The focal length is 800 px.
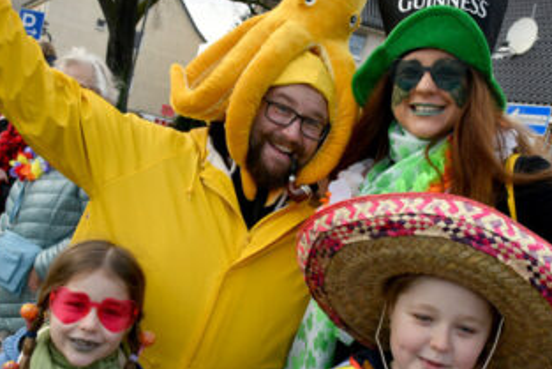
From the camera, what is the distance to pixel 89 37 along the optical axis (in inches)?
1929

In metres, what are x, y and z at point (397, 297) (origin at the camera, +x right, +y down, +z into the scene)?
(0.30, 0.27, 1.92)

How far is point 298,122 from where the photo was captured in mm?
2427

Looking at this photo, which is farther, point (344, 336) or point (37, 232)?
point (37, 232)

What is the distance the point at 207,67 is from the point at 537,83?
17.1 m

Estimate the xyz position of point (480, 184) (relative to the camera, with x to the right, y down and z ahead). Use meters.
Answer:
(0.52, 0.00, 2.00)

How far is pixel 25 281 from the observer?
13.0 feet

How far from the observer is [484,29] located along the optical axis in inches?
93.0

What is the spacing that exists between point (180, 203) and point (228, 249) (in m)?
0.20

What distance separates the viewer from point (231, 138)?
7.98 ft

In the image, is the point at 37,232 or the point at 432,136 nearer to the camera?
the point at 432,136

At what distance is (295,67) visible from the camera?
242 cm

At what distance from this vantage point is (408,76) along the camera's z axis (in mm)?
2198

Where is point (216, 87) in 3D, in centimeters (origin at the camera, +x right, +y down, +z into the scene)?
(-18, -30, 250)

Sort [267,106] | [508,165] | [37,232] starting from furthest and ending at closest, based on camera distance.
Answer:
[37,232], [267,106], [508,165]

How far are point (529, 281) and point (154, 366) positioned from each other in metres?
1.17

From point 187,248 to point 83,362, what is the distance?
44 cm

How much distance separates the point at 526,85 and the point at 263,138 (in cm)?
1732

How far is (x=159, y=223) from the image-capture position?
236 centimetres

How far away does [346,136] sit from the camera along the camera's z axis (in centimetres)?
243

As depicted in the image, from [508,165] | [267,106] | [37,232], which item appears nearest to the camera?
[508,165]

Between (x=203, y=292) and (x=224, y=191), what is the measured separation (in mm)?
306

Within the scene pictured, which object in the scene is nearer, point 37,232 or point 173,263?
point 173,263
